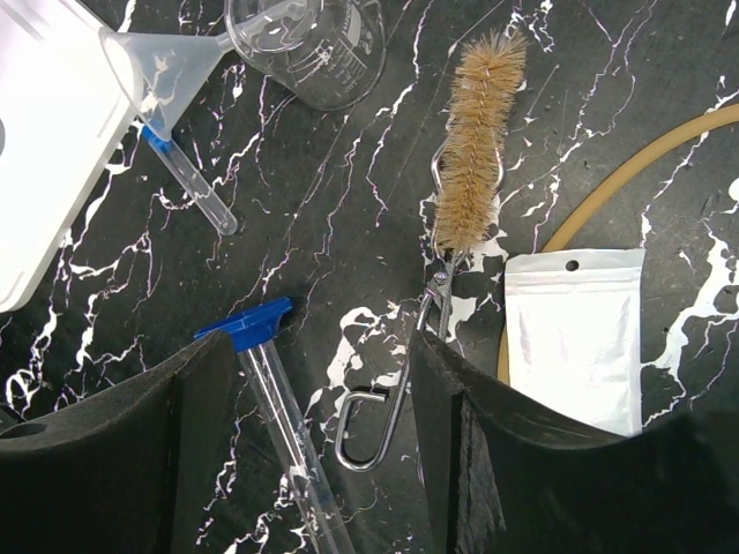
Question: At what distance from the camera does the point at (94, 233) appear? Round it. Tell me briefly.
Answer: Looks like 32 centimetres.

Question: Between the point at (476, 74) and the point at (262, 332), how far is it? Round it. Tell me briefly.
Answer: That's roughly 16 centimetres.

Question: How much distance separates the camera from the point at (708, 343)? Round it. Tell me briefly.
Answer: About 23 centimetres from the camera.

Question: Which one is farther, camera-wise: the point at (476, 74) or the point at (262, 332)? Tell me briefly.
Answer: Probably the point at (262, 332).

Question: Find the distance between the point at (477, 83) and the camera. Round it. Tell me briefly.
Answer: I'd estimate 22 centimetres.

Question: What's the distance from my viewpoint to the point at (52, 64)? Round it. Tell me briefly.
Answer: Approximately 31 centimetres.

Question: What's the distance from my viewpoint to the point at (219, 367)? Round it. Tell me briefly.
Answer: Looks like 13 centimetres.

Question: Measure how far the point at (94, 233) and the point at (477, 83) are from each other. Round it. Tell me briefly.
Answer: 26 centimetres

